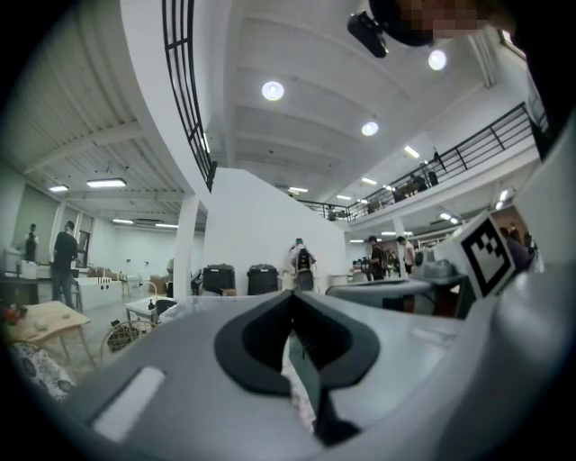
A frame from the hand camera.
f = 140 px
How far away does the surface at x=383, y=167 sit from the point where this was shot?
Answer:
about 622.0 centimeters
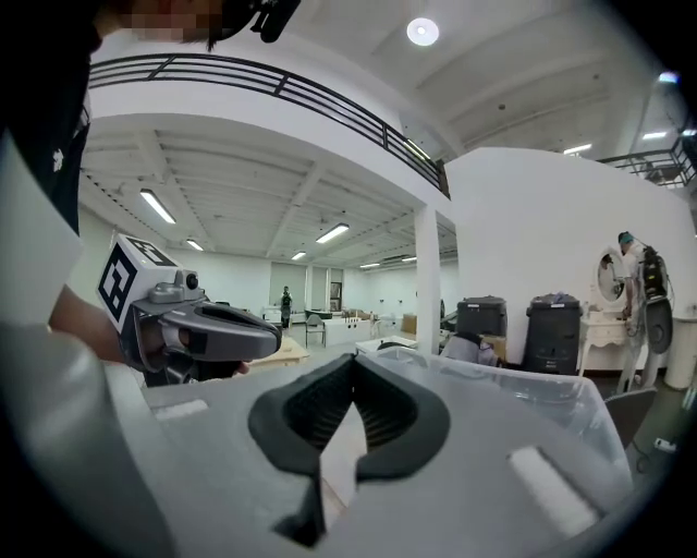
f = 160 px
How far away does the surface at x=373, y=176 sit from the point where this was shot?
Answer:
about 156.8 centimeters
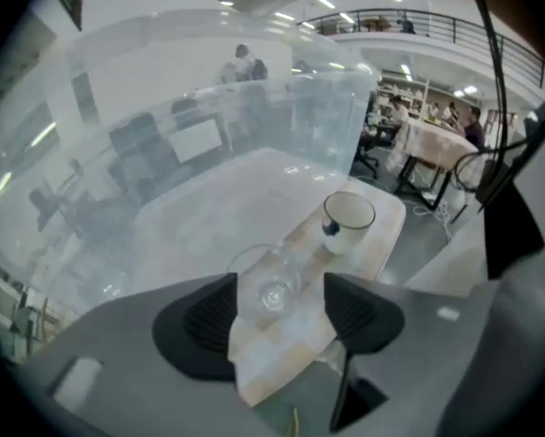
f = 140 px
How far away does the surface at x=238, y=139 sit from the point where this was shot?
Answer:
about 47.3 centimeters
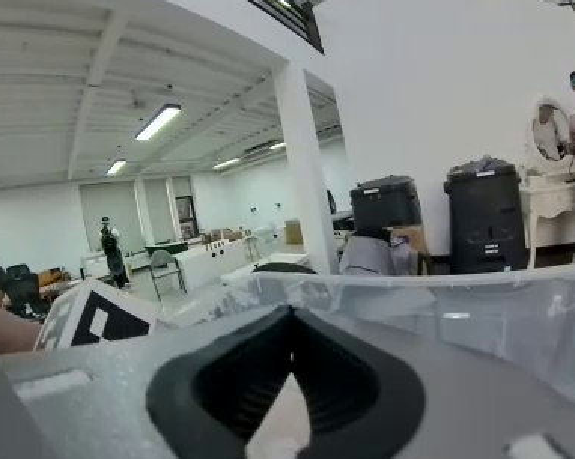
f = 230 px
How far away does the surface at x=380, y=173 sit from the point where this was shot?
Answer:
about 239.7 centimeters
